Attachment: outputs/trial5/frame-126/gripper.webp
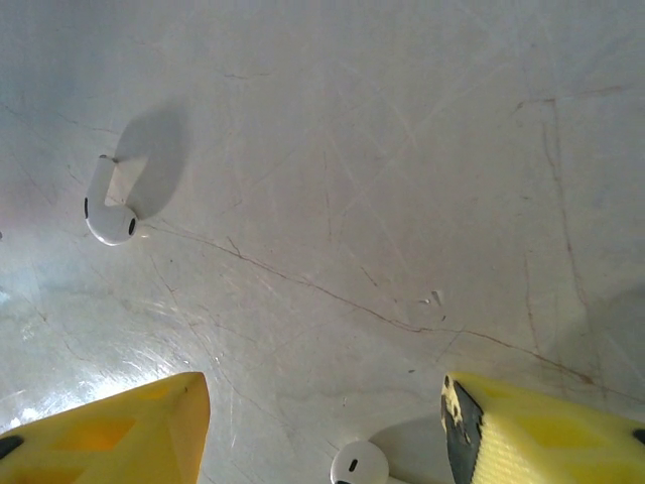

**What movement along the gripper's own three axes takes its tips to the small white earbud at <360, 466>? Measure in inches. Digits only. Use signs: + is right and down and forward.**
+0.4, +1.4, +0.2

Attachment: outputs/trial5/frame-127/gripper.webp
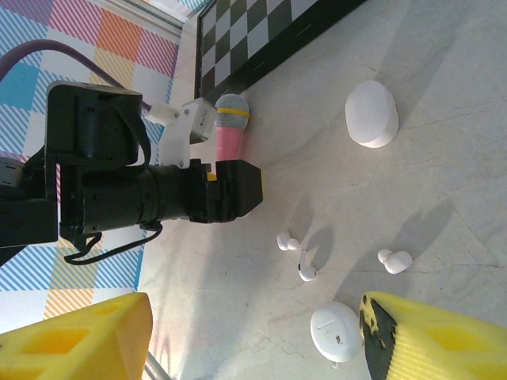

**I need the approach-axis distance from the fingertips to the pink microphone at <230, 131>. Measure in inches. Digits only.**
13.7

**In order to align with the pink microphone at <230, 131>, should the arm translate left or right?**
left

